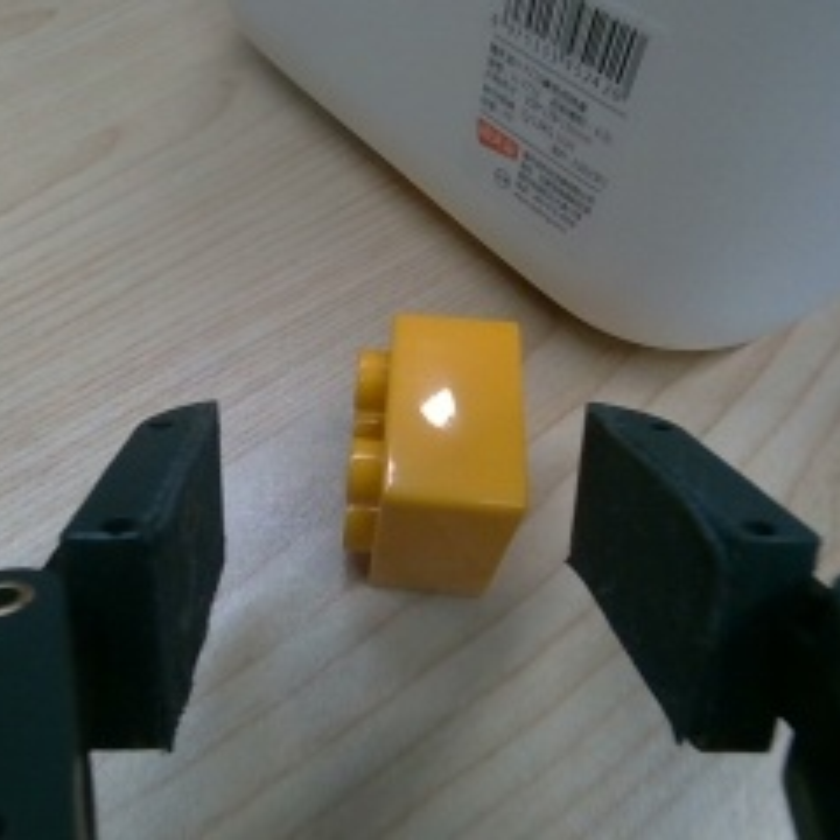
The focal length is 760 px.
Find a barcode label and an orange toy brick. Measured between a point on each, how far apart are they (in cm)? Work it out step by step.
Barcode label: at (596, 43), depth ≈ 10.3 cm
Orange toy brick: at (435, 470), depth ≈ 10.0 cm
Offset across the image ≈ 6.2 cm
Depth offset = 10.3 − 10.0 = 0.3 cm
Total distance = √(offset across the image² + depth offset²) = √(6.2² + 0.3²) = 6.2 cm
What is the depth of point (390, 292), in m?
0.158
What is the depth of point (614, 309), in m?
0.134
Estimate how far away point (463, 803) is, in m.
0.107
